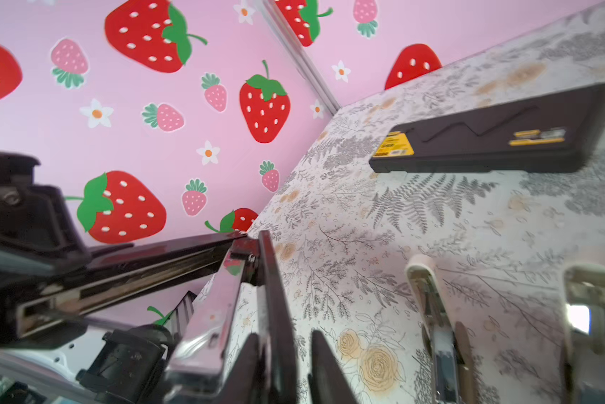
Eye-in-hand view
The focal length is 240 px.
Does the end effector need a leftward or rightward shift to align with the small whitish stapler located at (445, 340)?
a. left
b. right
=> b
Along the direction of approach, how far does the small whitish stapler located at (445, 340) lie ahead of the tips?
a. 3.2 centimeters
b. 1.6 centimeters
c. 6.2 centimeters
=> c
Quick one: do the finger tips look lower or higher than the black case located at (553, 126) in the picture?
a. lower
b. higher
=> a
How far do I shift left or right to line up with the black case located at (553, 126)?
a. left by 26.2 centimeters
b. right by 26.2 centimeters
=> b
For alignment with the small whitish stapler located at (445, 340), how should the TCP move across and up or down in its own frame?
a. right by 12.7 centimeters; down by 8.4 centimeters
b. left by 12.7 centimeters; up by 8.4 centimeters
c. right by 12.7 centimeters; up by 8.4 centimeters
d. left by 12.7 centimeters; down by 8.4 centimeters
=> a
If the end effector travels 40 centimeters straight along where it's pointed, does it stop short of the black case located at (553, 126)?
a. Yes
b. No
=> b
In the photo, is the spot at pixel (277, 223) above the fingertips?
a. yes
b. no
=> a
